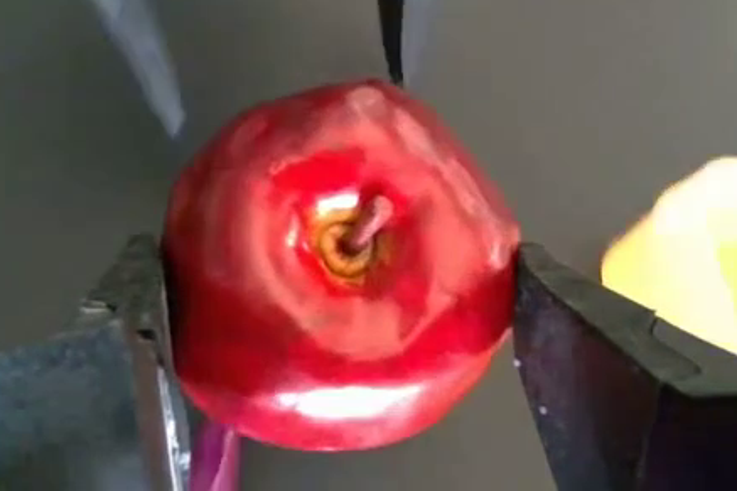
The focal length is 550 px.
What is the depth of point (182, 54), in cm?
23.7
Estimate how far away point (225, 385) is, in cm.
9.4
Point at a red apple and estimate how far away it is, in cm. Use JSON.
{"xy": [341, 232], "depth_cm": 10.2}
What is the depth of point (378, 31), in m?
0.25
